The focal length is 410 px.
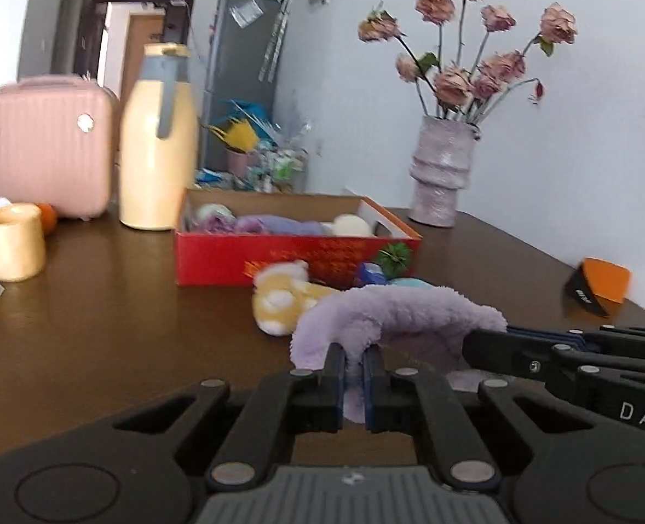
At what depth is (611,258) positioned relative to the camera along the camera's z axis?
0.666m

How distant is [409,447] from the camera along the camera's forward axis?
0.964 feet

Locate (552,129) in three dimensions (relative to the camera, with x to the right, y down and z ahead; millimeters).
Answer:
(516, -301, 787)

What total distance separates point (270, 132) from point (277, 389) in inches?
104.06

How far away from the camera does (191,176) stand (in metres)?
0.677

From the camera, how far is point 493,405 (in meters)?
0.077

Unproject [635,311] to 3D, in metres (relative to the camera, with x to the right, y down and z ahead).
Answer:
(0.554, 0.093, 0.571)

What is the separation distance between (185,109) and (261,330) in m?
0.413

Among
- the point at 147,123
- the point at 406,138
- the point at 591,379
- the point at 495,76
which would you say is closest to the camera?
the point at 591,379

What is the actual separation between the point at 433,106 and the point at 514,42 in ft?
1.364

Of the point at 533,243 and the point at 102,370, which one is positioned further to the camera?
the point at 533,243

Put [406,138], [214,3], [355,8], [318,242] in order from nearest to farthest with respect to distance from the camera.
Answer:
[318,242] → [406,138] → [355,8] → [214,3]

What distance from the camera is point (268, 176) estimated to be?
2357 mm

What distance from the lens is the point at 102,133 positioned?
599mm

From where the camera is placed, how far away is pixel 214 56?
2.868 metres

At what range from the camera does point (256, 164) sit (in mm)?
2548

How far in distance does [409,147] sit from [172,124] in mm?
966

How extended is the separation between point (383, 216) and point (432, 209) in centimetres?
25.5

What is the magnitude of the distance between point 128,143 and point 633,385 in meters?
0.698

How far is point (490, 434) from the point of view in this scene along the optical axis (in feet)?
0.251

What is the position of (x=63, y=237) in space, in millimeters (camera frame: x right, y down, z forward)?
(-430, -38, 580)

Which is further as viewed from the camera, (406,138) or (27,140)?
(406,138)

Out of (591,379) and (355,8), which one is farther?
(355,8)
